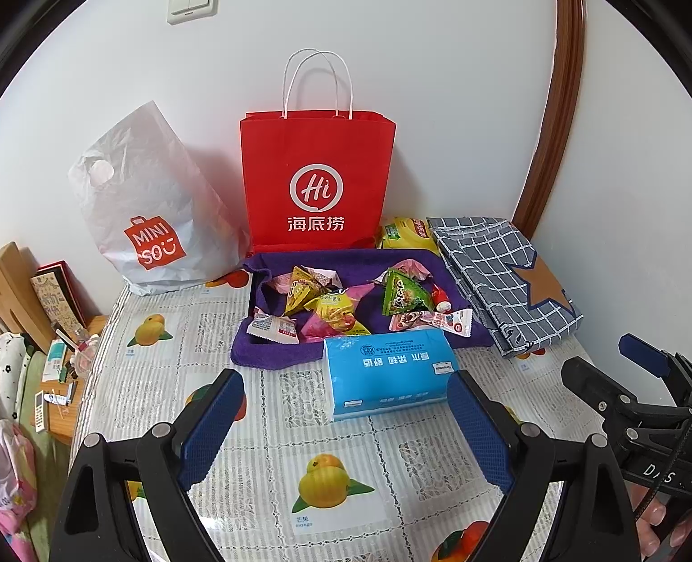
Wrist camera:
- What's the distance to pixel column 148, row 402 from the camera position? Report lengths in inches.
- 10.6in
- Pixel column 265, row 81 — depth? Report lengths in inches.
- 14.5in
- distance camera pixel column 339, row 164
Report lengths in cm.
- 39.7cm
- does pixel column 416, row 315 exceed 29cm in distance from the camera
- Yes
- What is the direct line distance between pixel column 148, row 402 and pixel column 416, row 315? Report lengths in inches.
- 15.6in
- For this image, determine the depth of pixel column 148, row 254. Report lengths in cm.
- 36.7cm
